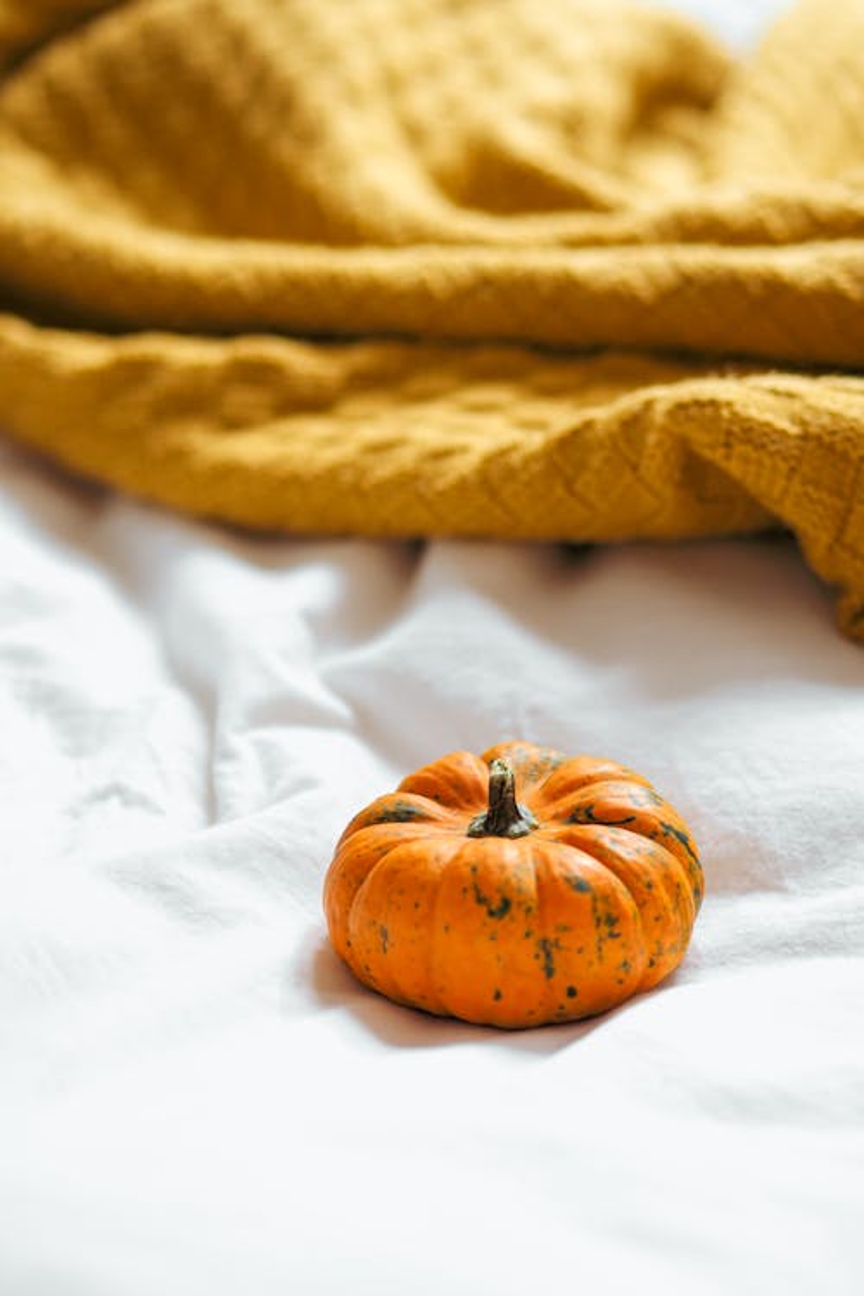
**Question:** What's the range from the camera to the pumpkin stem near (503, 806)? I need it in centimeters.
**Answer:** 44.6 centimeters

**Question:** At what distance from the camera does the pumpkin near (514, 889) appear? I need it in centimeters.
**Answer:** 42.4 centimeters

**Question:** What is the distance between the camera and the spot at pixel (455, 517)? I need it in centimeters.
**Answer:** 59.0 centimeters

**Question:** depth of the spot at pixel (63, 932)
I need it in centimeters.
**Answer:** 43.9 centimeters

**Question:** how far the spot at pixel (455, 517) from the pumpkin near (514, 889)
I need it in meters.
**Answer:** 0.190 meters

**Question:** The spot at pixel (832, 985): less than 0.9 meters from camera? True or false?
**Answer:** true

